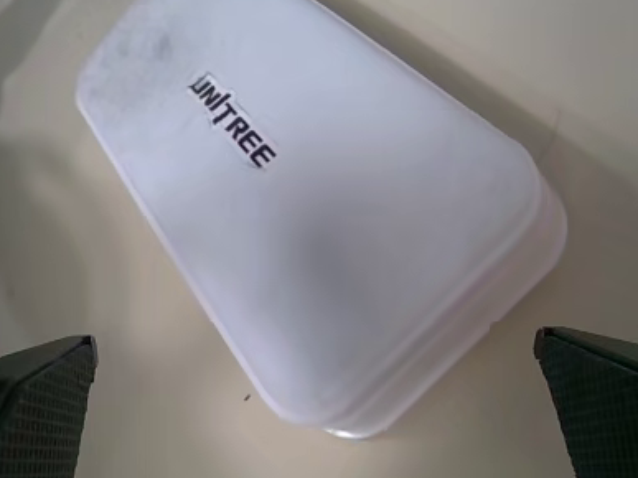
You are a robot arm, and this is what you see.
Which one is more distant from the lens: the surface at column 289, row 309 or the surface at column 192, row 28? The surface at column 192, row 28, by depth.
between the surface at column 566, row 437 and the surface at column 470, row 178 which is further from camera The surface at column 470, row 178.
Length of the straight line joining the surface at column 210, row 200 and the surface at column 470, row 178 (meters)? Around 0.074 m, point to point.
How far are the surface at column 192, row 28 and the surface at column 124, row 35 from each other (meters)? Looks like 0.034 m.
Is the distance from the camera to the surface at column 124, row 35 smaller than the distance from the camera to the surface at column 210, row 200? No.
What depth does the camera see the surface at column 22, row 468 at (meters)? It's about 0.067 m away.
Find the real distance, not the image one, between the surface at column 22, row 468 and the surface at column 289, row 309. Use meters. Just about 0.091 m.
